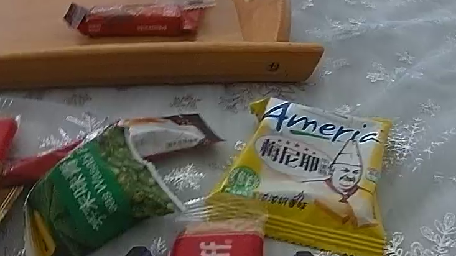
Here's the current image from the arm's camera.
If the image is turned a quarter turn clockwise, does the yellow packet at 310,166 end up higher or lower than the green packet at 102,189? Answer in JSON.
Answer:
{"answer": "lower"}
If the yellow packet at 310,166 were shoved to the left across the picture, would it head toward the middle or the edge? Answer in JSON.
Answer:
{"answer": "the middle"}
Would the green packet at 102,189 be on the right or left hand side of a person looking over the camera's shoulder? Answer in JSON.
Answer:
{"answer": "left"}
